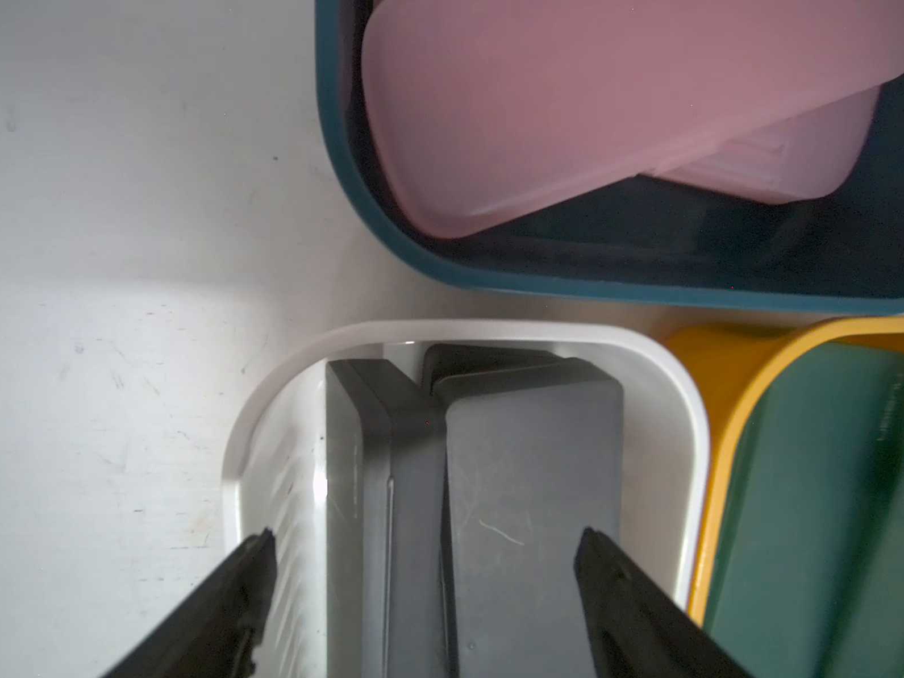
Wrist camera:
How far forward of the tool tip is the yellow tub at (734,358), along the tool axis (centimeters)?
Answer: 6.5 cm ahead.
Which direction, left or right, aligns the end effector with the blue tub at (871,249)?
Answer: Right for the blue tub at (871,249).
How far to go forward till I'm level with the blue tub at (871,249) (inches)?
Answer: Close to 3.9 in.
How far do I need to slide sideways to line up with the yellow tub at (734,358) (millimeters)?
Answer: About 118 mm to the right, I think.
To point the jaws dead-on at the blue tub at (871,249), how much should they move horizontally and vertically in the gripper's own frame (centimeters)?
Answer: It's 19.0 cm to the right and 4.4 cm up.
